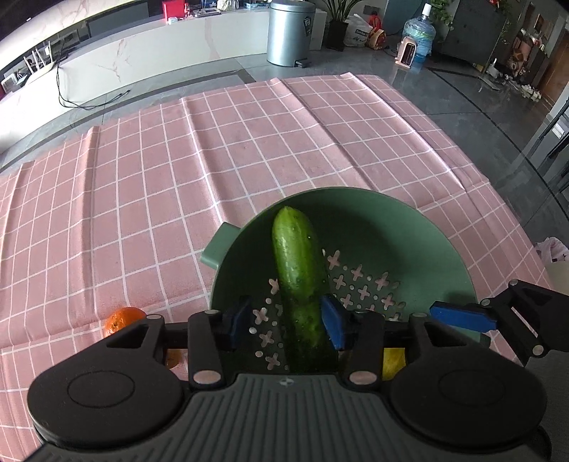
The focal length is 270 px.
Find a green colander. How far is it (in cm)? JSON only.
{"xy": [390, 262], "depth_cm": 24.0}
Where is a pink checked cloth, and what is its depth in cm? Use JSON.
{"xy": [109, 222], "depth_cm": 25.9}
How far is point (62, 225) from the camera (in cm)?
24.9
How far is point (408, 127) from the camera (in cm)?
39.9
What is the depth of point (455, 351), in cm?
6.3
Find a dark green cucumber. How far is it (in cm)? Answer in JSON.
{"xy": [301, 263], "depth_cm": 16.5}
